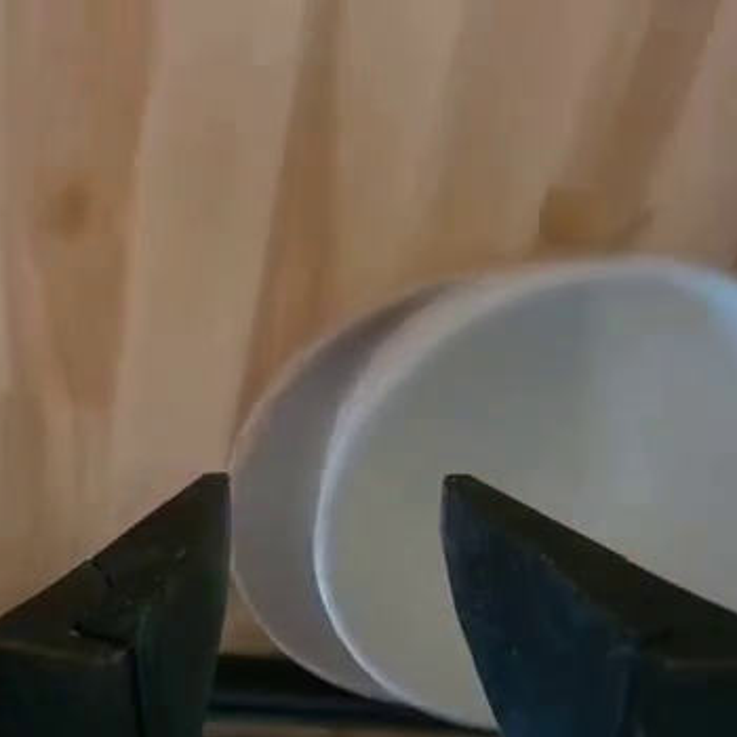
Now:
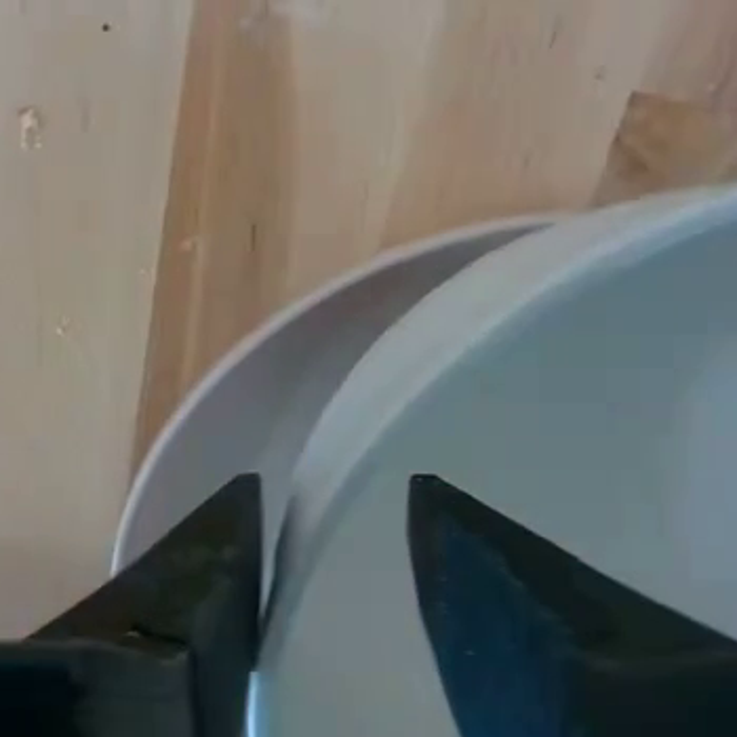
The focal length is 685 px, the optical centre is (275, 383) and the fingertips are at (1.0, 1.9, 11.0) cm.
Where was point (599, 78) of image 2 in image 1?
[525, 175]
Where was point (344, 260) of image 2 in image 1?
[372, 294]
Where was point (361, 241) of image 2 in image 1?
[382, 282]
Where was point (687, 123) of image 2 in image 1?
[588, 204]
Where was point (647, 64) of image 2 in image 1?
[557, 168]
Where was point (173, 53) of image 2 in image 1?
[269, 181]
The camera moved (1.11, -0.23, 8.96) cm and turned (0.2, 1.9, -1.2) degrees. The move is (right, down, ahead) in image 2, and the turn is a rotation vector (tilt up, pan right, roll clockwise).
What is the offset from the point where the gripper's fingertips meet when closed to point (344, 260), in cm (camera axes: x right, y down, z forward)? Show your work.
Match in image 1: (372, 294)
Lens distortion: small
Without the rotation = (372, 294) rotated by (-0.2, -1.9, 1.2) degrees = (351, 299)
Shift in y = 299 - 260 = 39 px
Pixels from centre = 299 - 383 = -84 px
Depth = (focal length * move down - pixels from centre * move ahead) / shift = (685 * (-0.23) - (-84) * 8.96) / 39 = (-157.55 - (-752.64)) / 39 = 595.09 / 39 = 15.3 cm
Right of the camera = (x - centre x) * depth / focal length = (344 - 275) * 15.3 / 685 = 1.5 cm
Down from the camera = (y - centre y) * depth / focal length = (260 - 383) * 15.3 / 685 = -2.7 cm
From the fingertips = (right, down, depth) - fingertips = (1.5, -2.7, 15.3) - (1.0, 1.9, 11.0) = (0.5, -4.6, 4.3) cm
Would the fingertips close on that exact spot? no
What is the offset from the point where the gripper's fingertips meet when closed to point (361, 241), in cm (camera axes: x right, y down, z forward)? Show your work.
Match in image 1: (382, 282)
Lens distortion: small
Without the rotation = (382, 282) rotated by (-0.2, -1.9, 1.2) degrees = (361, 287)
Shift in y = 287 - 241 = 46 px
Pixels from centre = 287 - 383 = -96 px
Depth = (focal length * move down - pixels from centre * move ahead) / shift = (685 * (-0.23) - (-96) * 8.96) / 46 = (-157.55 - (-860.16)) / 46 = 702.61 / 46 = 15.3 cm
Right of the camera = (x - centre x) * depth / focal length = (361 - 275) * 15.3 / 685 = 1.9 cm
Down from the camera = (y - centre y) * depth / focal length = (241 - 383) * 15.3 / 685 = -3.2 cm
From the fingertips = (right, down, depth) - fingertips = (1.9, -3.2, 15.3) - (1.0, 1.9, 11.0) = (0.9, -5.1, 4.3) cm
Would the fingertips close on that exact spot? no
